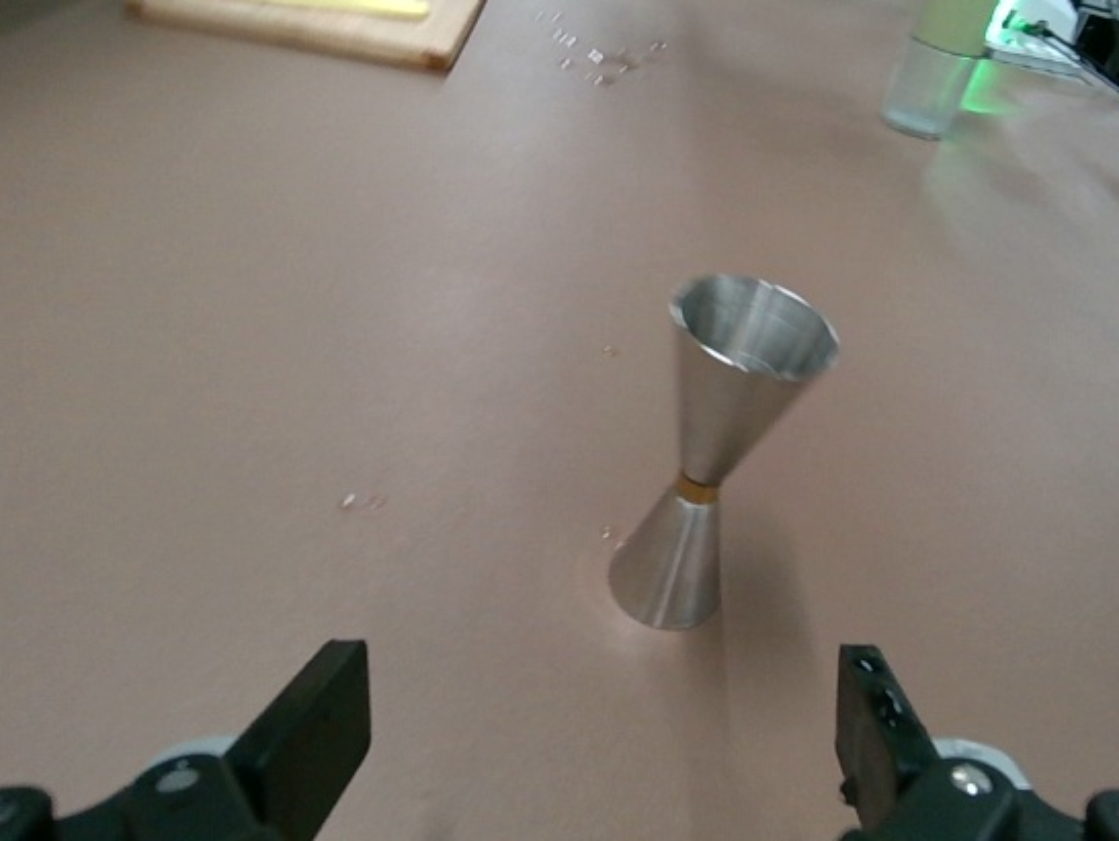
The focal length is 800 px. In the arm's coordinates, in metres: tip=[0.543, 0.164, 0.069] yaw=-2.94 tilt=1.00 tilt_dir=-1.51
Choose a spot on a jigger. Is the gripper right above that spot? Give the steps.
Jigger: at (753, 339)
Going straight down, the gripper lands at: (560, 823)
Gap right in the image ≈ 0.037 m
Gap up in the image ≈ 0.095 m
Image right, in the arm's axes = (cos(yaw), sin(yaw)) = (cos(-2.94), sin(-2.94)) = (-0.980, -0.200)
Image up, in the arm's axes = (-sin(yaw), cos(yaw)) = (0.200, -0.980)
Move = gap right × image right + gap up × image up = 0.037 × (-0.980, -0.200) + 0.095 × (0.200, -0.980) = (-0.017, -0.101) m
Target = tip + move = (0.543, 0.164) + (-0.017, -0.101) = (0.526, 0.063) m
Length of the move = √((-0.017)² + (-0.101)²) = 0.102 m
Lined up (within 0.02 m)? 0.102 ≥ 0.02, so no
